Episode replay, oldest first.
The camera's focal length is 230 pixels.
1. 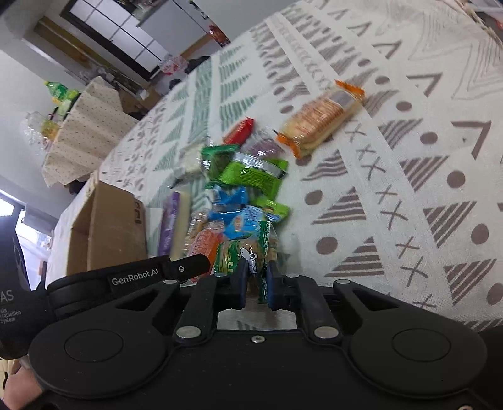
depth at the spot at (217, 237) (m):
0.225
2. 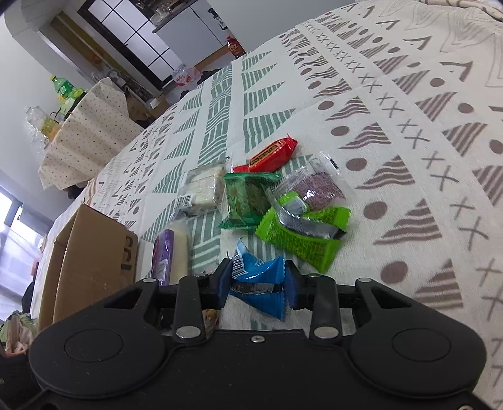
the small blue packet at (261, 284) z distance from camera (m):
0.125
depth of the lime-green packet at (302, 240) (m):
0.135
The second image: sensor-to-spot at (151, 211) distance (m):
0.311
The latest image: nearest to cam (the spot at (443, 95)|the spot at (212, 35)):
spot at (443, 95)
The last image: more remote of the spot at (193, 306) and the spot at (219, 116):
spot at (219, 116)
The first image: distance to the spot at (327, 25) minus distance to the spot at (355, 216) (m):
0.118
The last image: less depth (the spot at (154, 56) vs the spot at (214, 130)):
spot at (214, 130)
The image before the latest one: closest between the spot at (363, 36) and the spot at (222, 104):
spot at (363, 36)
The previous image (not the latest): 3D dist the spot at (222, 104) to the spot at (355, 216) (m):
0.295
